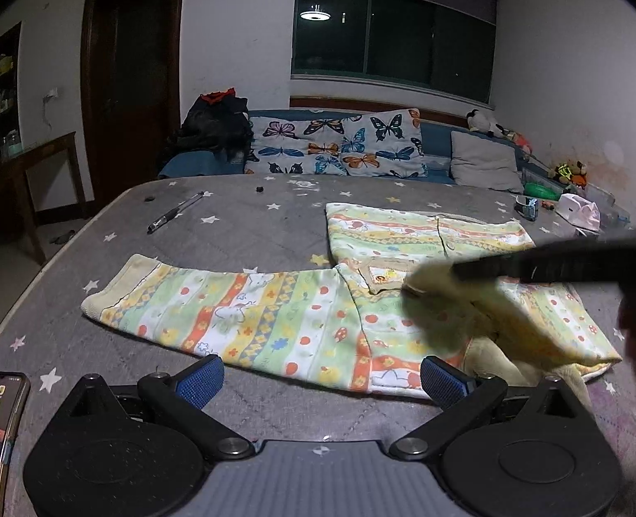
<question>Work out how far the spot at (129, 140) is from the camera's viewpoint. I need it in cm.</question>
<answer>Roughly 190.5 cm from the viewpoint.</answer>
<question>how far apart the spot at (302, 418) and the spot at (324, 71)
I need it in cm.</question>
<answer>That's roughly 285.0 cm.</answer>
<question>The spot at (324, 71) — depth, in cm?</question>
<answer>239.6 cm, roughly.</answer>
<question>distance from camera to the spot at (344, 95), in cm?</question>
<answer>That's 232.8 cm.</answer>
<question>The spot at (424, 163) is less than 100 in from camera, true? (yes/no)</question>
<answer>yes</answer>
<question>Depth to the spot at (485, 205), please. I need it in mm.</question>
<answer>Roughly 563 mm from the viewpoint.</answer>
